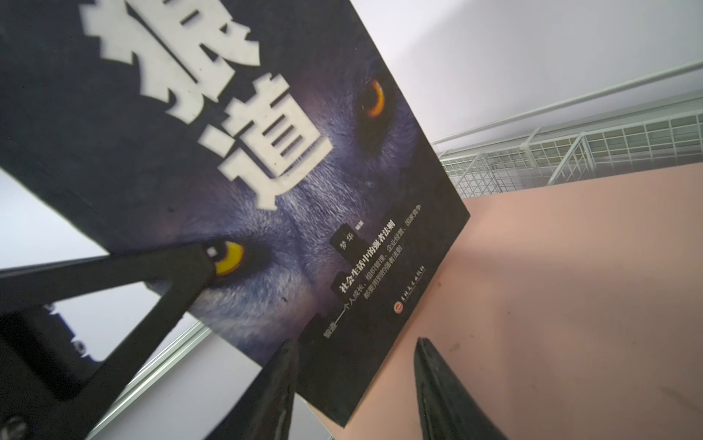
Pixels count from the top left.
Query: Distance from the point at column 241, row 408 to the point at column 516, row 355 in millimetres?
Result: 113 mm
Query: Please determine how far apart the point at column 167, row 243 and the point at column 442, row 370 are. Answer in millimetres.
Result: 111 mm
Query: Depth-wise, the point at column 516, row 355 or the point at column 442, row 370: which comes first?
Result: The point at column 442, row 370
